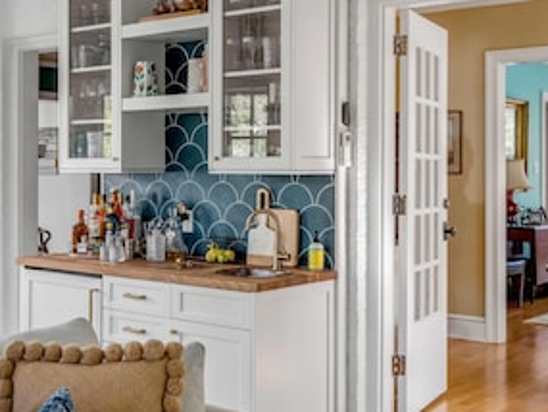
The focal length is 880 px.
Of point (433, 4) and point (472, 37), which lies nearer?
point (433, 4)

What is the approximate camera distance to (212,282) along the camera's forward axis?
3.80m

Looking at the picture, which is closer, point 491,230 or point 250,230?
point 250,230

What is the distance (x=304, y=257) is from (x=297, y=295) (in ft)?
1.26

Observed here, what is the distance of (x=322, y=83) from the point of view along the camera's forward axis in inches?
155

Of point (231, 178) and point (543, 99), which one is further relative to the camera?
point (543, 99)

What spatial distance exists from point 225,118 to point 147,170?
0.77 meters

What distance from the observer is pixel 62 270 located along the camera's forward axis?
4.52 m

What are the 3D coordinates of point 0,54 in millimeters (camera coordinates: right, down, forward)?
(-1802, -994, 5653)

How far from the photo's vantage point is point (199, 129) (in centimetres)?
463

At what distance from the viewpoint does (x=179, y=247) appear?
4650 millimetres

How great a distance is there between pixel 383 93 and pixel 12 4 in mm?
2740

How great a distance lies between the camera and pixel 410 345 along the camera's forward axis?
4.35m

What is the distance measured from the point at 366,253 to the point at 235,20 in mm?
1230

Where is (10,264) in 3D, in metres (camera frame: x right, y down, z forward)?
(-1.75, 0.39, 5.77)

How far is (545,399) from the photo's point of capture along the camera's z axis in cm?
501

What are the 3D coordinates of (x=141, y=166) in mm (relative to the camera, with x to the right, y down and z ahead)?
(-698, -207, 4600)

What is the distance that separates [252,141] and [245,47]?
16.8 inches

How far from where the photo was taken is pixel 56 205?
6723 millimetres

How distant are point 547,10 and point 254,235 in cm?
340

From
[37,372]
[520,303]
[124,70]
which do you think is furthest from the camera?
[520,303]

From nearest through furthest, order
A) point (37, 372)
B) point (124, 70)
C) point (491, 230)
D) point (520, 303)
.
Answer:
1. point (37, 372)
2. point (124, 70)
3. point (491, 230)
4. point (520, 303)

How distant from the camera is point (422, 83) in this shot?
4515 millimetres
